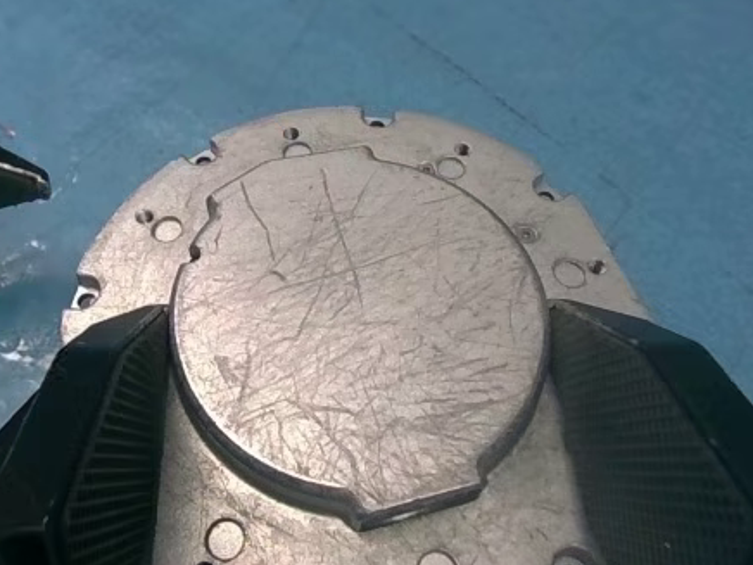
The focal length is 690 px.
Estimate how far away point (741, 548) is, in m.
0.060
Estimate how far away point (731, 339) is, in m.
0.160
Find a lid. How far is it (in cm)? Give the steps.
Location: (358, 332)
Edges: (185, 265), (530, 409)
Span in pixels = √((530 - 185)² + (409 - 265)²) = 374 px
Real span ≈ 5.4 cm
Depth = focal length · real span / span in pixels = 690 · 5.4 / 374 = 10.0 cm
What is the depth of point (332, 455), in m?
0.088
